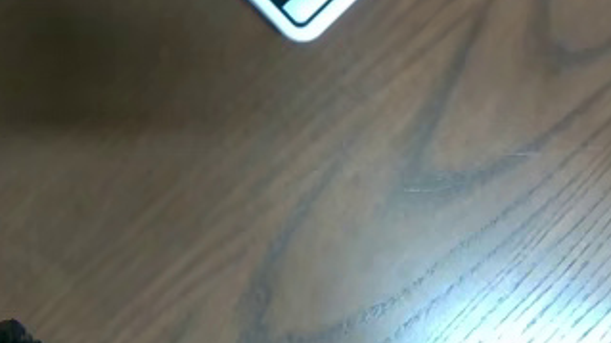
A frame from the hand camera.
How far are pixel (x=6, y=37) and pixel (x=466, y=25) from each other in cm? 22.9 cm.
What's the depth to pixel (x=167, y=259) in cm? 31.1 cm.
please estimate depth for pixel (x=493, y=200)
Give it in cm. 31.1 cm.
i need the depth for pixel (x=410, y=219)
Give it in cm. 31.1 cm.
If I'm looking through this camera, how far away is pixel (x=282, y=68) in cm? 31.2 cm.
